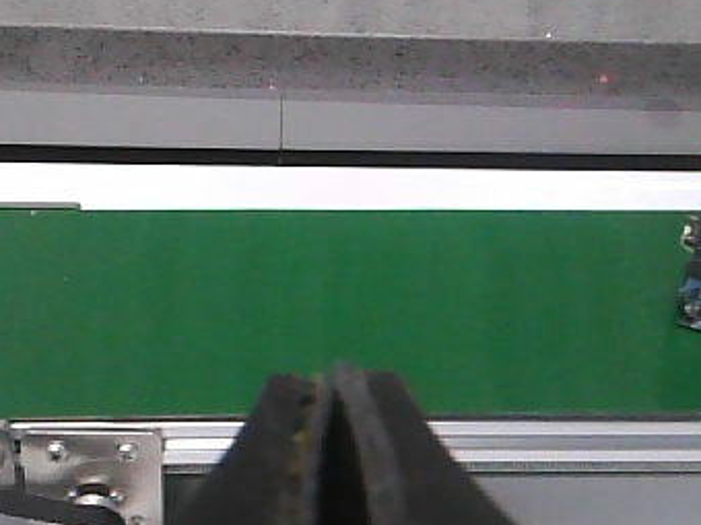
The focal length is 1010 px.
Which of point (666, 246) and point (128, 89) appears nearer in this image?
point (666, 246)

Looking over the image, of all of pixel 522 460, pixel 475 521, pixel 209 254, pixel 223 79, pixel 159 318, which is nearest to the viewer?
pixel 475 521

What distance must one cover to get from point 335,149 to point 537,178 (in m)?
0.137

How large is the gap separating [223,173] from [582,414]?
0.352 m

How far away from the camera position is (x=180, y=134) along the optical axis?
0.667 m

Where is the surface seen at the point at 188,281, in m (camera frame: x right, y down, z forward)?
(-0.070, 0.008, 0.435)

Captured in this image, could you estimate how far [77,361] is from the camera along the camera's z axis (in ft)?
1.266

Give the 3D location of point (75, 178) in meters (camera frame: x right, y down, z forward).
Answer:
(-0.178, -0.055, 0.647)

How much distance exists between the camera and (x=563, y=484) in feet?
1.454

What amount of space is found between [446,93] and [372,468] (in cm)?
57.6

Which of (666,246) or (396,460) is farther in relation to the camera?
(666,246)

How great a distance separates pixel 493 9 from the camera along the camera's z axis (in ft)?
2.218

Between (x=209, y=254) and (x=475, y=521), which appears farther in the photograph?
(x=209, y=254)

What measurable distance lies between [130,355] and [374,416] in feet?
0.984

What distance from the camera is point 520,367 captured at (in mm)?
397

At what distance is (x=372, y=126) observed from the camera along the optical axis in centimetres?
67.1

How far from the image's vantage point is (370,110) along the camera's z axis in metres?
0.662

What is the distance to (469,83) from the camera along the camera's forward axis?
25.46 inches

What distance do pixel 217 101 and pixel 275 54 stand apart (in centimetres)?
5.2

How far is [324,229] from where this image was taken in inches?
18.75

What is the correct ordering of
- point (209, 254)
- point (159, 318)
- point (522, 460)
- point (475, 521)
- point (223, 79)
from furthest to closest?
1. point (223, 79)
2. point (209, 254)
3. point (159, 318)
4. point (522, 460)
5. point (475, 521)

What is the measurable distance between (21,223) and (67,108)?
0.201 m

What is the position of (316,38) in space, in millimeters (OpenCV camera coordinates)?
(-21, -140, 623)
